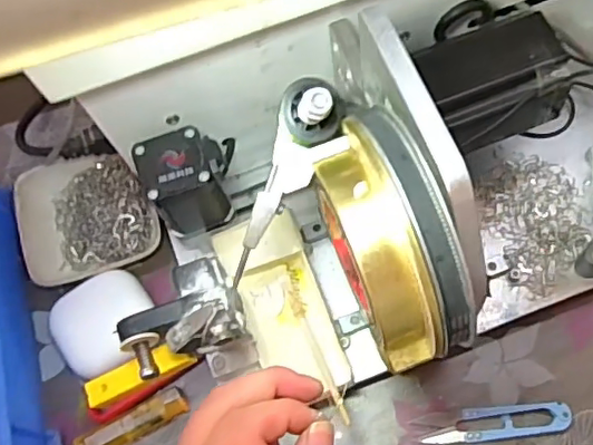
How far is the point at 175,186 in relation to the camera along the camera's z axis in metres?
0.379

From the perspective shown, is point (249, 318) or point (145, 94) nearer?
point (145, 94)

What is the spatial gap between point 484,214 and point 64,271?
1.007 ft

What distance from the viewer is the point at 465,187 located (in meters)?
0.252

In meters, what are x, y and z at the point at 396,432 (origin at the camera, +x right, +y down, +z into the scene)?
(0.068, 0.141, 0.410)

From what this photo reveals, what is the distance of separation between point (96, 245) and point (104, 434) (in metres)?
0.136

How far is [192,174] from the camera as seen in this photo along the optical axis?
1.244 feet

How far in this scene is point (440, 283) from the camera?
0.252 meters

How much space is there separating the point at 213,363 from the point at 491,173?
0.234 m

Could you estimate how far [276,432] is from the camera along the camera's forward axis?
0.821 feet

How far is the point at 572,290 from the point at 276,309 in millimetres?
200

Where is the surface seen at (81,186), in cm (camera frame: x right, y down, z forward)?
(-15.7, -2.4, 49.6)

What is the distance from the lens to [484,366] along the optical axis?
0.418m

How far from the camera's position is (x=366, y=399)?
0.424m

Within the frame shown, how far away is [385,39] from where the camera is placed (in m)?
0.278

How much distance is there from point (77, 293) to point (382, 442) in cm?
23.4

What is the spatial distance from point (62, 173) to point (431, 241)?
0.354m

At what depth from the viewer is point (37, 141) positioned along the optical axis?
0.526 meters

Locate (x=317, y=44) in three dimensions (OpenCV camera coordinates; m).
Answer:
(0.014, -0.102, 0.385)
